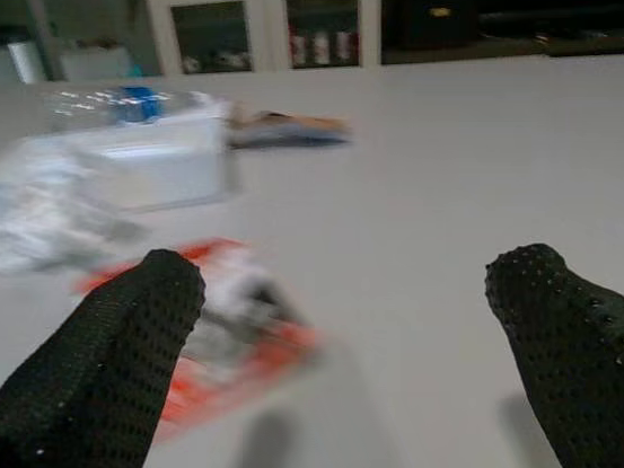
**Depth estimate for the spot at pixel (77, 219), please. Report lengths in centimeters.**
25 centimeters

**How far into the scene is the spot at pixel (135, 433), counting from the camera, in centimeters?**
7 centimeters

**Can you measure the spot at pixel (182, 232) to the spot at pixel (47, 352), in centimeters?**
20 centimeters

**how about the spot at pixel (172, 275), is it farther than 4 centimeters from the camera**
yes

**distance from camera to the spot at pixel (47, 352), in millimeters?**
64 millimeters

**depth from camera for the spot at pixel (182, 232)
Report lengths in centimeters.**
26 centimeters

